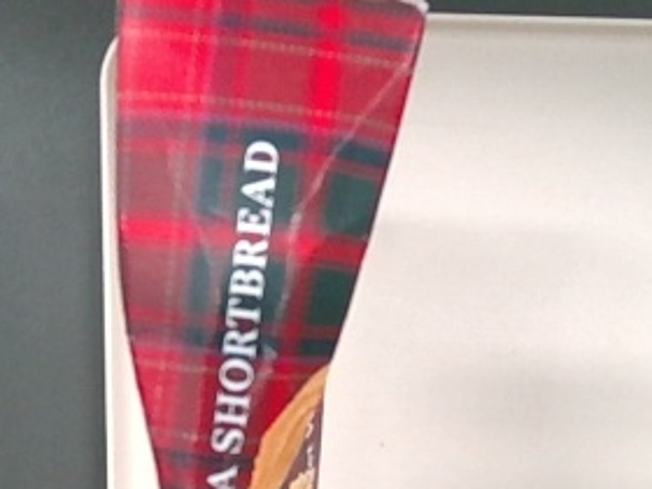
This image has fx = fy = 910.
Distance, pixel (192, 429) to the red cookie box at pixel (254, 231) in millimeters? 29
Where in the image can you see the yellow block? not in frame
